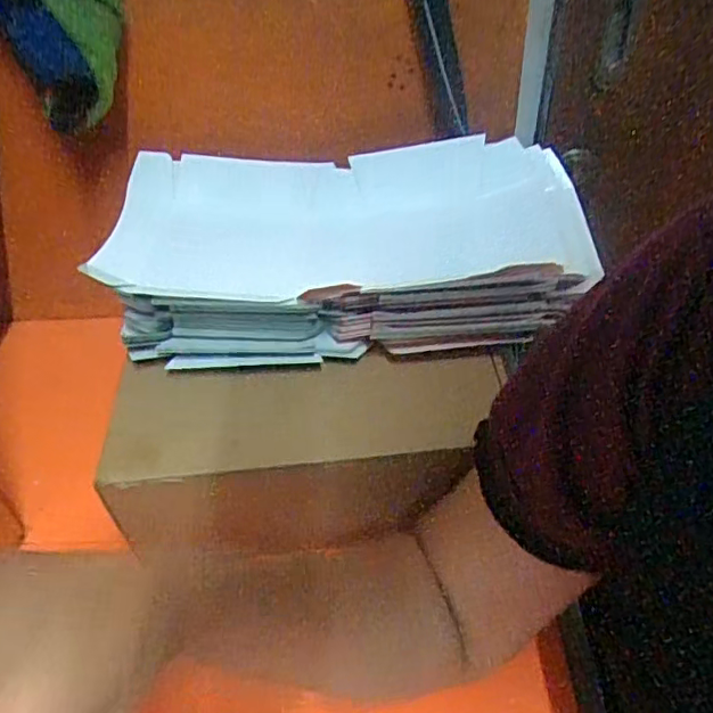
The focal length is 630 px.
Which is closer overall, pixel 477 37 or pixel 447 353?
pixel 447 353

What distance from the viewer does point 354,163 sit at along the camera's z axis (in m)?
0.49

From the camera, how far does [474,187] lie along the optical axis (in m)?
0.50

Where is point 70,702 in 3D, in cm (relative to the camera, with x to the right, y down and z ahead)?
(-6.8, 8.3, 15.1)

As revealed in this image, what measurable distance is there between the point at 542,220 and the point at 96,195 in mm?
396

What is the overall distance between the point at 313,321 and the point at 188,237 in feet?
0.45

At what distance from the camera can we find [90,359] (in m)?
0.67

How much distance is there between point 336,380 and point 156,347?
12.5cm

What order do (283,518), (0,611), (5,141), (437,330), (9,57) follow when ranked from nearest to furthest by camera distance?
(0,611), (283,518), (437,330), (9,57), (5,141)

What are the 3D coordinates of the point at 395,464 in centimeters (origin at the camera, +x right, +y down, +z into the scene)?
(2.4, 6.5, 38.2)

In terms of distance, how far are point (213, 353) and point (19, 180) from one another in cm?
28.7

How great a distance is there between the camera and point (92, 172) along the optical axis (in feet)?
1.83

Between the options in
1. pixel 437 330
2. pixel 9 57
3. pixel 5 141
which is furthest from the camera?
pixel 5 141

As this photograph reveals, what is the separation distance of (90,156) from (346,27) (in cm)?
25.5

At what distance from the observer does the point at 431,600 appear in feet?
1.11

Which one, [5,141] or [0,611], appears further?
[5,141]

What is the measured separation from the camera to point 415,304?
0.41 metres

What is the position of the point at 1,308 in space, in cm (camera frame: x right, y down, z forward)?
(-35.0, -4.8, 62.6)

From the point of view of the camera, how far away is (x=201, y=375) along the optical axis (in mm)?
437

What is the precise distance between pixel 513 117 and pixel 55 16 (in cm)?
36.4

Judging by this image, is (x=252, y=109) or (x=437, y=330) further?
(x=252, y=109)

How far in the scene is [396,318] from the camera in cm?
41.6

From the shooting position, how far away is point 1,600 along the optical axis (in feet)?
0.48
